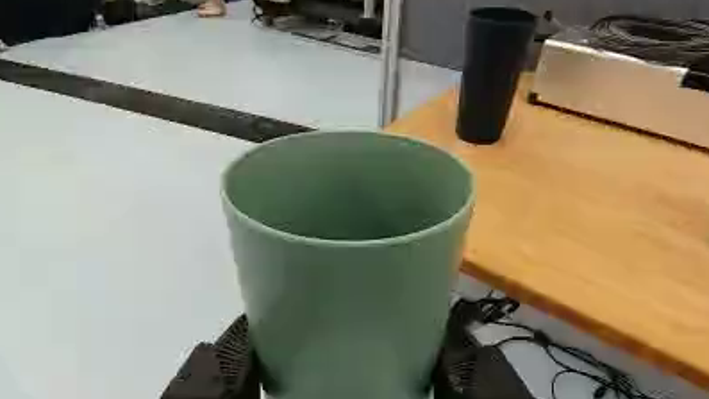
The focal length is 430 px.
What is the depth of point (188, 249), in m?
1.49
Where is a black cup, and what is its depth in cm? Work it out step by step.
Pixel: (492, 77)
Endpoints: (464, 70), (518, 79)
Span in the image = sqrt((518 - 464)^2 + (79 - 70)^2) = 55 px
True span: about 7.3 cm
Depth = focal length * true span / span in the image = 430 * 7.3 / 55 = 57.1 cm
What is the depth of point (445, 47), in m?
1.00
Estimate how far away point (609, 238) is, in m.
0.47
